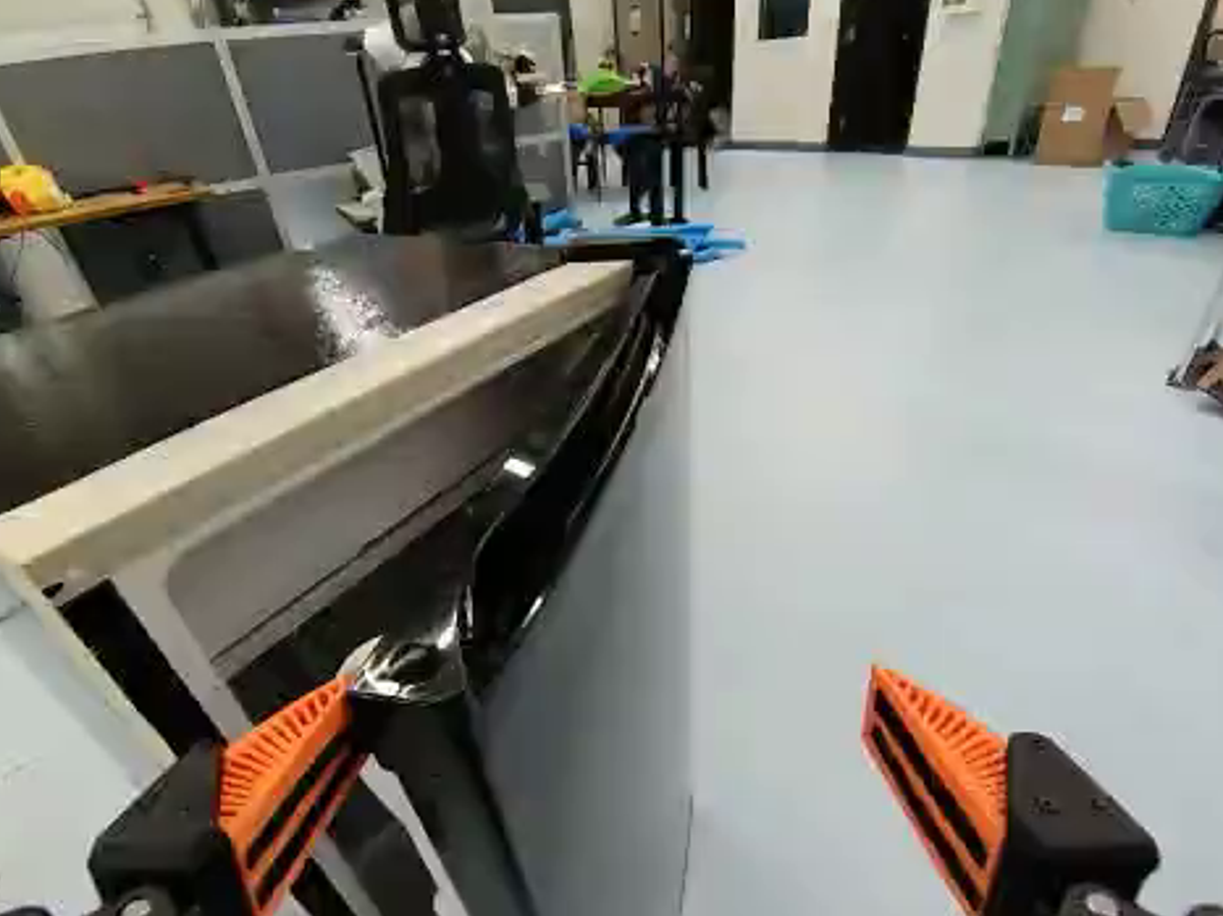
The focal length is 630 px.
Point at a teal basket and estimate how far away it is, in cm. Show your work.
Pixel: (1169, 200)
Edge pixels: (1171, 164), (1171, 234)
Apparent size = 234 - 164 = 70 px
Real size ≈ 33.9 cm
Depth = focal length * real size / apparent size = 630 * 33.9 / 70 = 305.1 cm
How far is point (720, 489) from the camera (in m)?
1.645
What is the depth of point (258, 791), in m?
0.129
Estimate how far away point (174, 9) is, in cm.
581.2
